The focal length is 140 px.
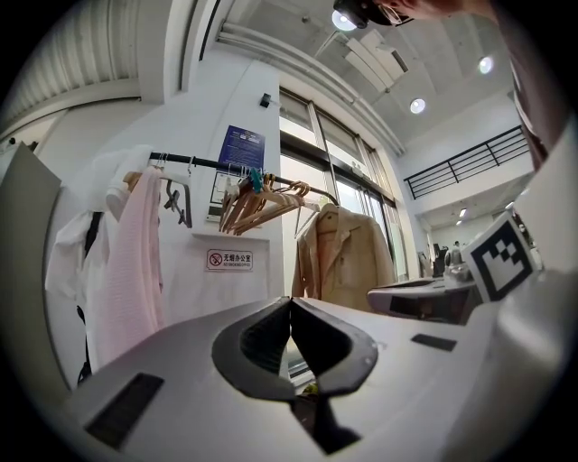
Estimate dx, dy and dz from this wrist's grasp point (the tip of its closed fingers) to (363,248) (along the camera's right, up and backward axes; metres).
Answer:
(0.289, -0.020, -0.394)

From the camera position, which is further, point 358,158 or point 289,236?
point 358,158

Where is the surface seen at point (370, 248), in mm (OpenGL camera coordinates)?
(314, -71, -479)

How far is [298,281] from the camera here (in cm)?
74.8

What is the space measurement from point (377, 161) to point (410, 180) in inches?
48.34

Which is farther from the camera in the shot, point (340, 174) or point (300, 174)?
point (340, 174)

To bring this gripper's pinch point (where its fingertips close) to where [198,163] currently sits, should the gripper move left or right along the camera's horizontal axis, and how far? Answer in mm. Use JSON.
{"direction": "left", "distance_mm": 338}

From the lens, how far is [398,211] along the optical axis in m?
3.074

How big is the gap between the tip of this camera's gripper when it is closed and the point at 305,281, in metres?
0.669

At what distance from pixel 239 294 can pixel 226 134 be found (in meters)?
1.091

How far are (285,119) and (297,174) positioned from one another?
1342 millimetres

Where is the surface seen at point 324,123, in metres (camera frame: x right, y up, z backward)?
(0.877, 2.669, -2.812)

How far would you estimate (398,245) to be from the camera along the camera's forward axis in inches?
108.46

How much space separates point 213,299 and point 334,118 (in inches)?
183.55

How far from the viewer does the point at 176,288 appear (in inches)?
20.86

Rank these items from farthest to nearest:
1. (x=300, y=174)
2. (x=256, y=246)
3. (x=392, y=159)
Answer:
(x=392, y=159) > (x=300, y=174) > (x=256, y=246)

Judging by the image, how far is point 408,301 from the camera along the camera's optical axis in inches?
4.17

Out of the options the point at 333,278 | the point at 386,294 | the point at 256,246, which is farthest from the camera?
the point at 256,246

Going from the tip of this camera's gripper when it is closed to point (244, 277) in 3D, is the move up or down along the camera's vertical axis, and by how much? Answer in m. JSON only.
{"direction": "down", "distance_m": 0.209}

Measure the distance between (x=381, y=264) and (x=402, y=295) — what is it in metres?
0.375

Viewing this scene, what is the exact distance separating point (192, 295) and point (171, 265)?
0.606 feet

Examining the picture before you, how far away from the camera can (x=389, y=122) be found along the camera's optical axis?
324.8 centimetres

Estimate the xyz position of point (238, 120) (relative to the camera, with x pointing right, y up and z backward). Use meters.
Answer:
(-0.428, 0.938, -0.934)

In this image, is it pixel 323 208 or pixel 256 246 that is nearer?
pixel 323 208

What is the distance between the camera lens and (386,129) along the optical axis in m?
3.273

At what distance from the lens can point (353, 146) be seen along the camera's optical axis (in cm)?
325.2

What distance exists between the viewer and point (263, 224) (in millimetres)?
813
